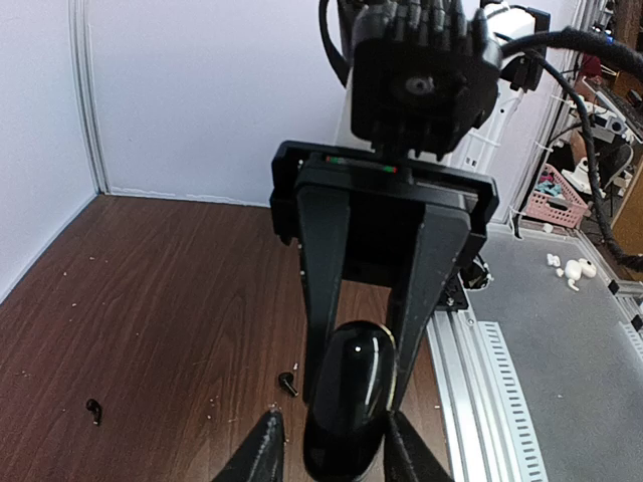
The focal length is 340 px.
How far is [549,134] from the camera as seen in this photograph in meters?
0.59

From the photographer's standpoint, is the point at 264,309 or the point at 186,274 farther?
the point at 186,274

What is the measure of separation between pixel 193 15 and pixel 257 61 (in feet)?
0.54

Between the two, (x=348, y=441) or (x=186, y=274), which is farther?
(x=186, y=274)

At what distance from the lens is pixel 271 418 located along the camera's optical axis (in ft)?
0.28

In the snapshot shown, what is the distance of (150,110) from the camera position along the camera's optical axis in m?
0.61

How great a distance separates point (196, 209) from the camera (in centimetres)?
65.3

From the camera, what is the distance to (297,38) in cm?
53.2

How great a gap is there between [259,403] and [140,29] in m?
0.70

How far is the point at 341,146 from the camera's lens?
14.3 cm

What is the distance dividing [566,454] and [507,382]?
13.8 centimetres

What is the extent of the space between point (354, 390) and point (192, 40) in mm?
681

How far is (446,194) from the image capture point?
127 mm

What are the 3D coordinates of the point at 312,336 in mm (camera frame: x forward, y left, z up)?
(112, 6, -29)

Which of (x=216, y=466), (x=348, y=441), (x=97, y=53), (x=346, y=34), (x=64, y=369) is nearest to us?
(x=348, y=441)

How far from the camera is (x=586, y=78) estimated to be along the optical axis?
0.48 meters

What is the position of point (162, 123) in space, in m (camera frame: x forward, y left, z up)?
(0.631, 0.360, 0.276)

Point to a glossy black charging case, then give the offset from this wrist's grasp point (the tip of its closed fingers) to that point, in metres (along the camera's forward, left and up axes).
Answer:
(348,403), offset (-0.004, -0.004, 0.010)

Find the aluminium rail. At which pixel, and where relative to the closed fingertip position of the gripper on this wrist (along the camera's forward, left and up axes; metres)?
(483, 403), offset (0.285, -0.198, -0.144)
